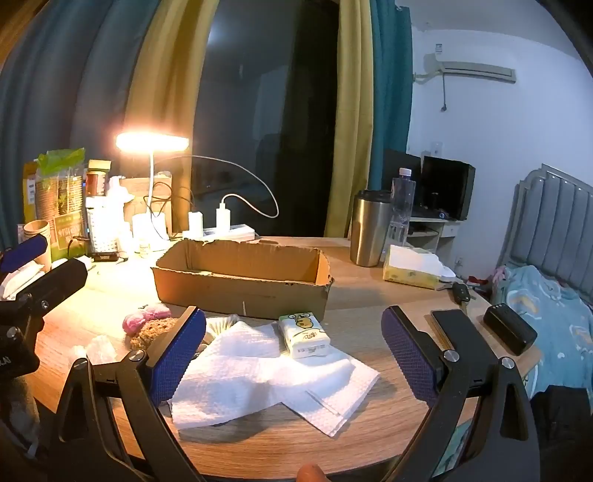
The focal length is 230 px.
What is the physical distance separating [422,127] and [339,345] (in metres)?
2.223

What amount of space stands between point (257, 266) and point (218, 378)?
9.68 inches

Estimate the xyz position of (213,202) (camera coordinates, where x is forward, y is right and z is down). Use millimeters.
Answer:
(905, -332, -165)

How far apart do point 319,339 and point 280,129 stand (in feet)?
3.259

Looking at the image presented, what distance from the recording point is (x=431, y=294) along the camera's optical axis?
0.387 m

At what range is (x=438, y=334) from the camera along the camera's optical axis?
0.276 metres

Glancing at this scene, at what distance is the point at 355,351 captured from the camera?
0.847ft

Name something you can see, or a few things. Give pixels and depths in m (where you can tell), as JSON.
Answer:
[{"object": "bed", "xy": [548, 308]}, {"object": "open cardboard box", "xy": [241, 281], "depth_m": 0.278}, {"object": "tissue pack", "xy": [304, 333], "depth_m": 0.248}, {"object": "steel tumbler", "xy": [368, 230], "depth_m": 0.470}, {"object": "brown plush", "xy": [155, 330]}]

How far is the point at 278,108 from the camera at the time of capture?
954 mm

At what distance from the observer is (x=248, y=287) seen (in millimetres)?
282

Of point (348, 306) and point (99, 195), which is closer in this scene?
point (348, 306)

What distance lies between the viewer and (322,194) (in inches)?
45.55

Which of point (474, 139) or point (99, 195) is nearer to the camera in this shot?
point (99, 195)

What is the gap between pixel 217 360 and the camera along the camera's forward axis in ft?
0.623

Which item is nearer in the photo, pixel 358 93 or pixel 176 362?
pixel 176 362

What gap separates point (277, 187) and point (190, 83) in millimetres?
624

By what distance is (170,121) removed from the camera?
23.05 inches

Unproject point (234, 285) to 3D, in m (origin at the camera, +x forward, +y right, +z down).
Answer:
(0.282, -0.075, 0.055)
